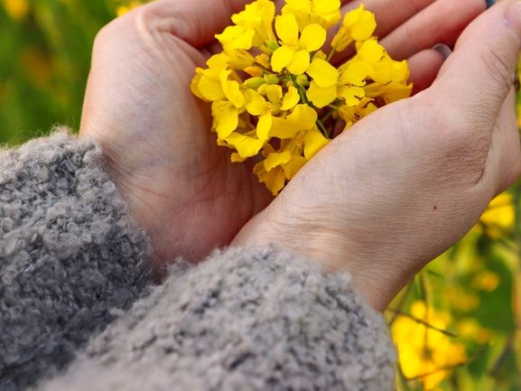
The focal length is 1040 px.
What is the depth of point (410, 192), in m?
0.38
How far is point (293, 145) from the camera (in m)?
0.40
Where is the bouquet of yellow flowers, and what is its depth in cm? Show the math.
Position in the image: (295, 80)
Endpoints: (214, 127), (373, 35)
Apparent size = √((373 - 214)² + (127 - 35)²) = 184 px
Actual size ≈ 7.0 cm
Depth = focal length × actual size / apparent size = 1040 × 7.0 / 184 = 39.6 cm
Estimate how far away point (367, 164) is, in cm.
37.8
